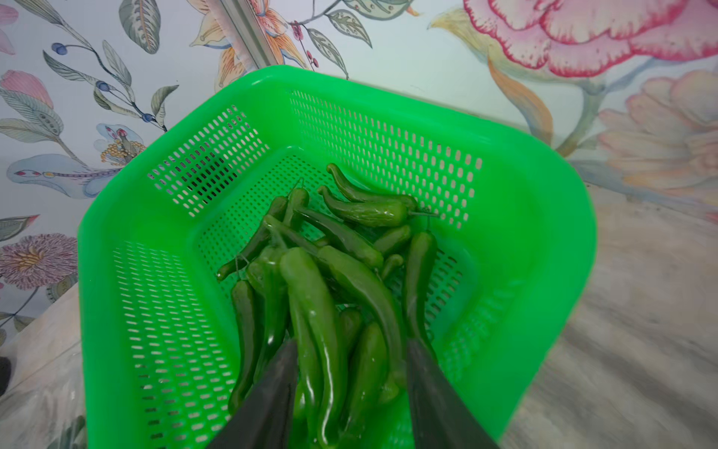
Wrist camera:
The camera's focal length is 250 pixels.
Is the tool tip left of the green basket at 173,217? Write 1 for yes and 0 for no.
0
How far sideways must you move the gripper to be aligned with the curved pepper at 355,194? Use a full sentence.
Laterally, the curved pepper at 355,194 lies away from the gripper tips by 3 mm to the right.
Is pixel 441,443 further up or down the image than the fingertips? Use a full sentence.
Pixel 441,443 is further down in the image.
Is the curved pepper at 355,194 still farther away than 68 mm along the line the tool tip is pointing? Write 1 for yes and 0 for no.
1
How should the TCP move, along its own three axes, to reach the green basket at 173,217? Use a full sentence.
Measured from the fingertips in the gripper's own frame, the green basket at 173,217 lies 218 mm to the left, 52 mm down and 209 mm forward.
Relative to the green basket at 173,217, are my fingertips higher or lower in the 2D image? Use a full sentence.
In the 2D image, the fingertips appear lower than the green basket at 173,217.
